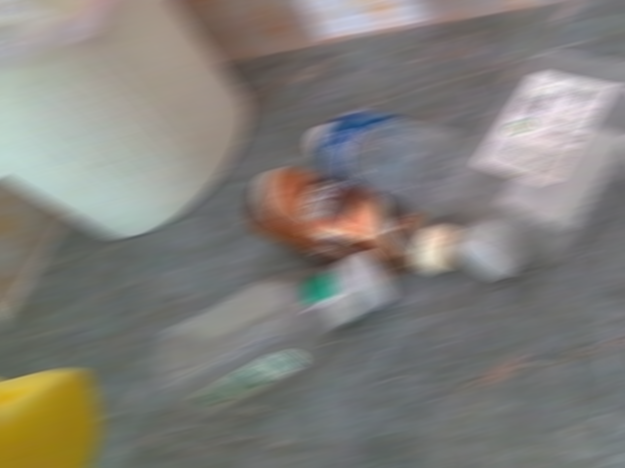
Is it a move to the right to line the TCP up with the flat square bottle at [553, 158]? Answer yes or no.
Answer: Yes.
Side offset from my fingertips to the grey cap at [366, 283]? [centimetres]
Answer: left: 1.3
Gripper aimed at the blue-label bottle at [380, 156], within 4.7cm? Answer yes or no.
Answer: No.
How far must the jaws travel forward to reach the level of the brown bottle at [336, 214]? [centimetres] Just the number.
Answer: 30.1
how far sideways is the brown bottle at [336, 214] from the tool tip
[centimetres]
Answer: left: 3.6
